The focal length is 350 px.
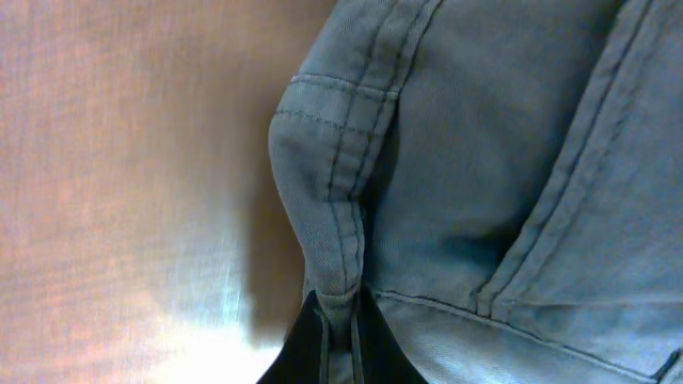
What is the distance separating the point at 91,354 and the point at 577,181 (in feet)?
0.504

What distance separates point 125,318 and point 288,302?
0.167 feet

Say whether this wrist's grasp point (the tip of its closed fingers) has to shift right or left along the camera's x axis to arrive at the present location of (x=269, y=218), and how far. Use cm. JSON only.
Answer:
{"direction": "left", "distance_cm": 2.0}

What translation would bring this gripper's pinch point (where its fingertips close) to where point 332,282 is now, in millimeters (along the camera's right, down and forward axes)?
(-1, -13, -11)

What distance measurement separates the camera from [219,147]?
9.9 cm

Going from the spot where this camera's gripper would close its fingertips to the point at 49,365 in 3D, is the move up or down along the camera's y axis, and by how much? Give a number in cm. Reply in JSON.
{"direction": "down", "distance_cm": 2.0}

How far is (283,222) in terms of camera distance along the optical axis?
0.100 m

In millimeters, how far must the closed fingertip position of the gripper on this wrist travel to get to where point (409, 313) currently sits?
21

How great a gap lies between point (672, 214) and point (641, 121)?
0.092 feet

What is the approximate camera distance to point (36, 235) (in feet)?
0.338

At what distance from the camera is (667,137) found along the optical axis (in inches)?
3.69

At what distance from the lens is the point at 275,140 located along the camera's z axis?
89 mm

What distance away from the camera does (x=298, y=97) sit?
8.8cm

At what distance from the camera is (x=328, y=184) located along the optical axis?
9.2cm

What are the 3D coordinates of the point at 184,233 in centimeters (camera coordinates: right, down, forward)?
(-4.5, 1.3, 10.1)

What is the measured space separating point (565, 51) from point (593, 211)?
0.147 ft

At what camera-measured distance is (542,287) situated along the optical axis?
0.328 ft

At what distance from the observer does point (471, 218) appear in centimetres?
9.8

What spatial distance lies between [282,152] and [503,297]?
0.076 meters

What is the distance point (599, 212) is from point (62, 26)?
0.160 meters

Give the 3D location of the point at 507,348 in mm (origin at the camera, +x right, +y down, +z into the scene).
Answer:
(51, 47, 103)

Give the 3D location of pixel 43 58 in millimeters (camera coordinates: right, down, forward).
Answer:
(-84, -38, 97)
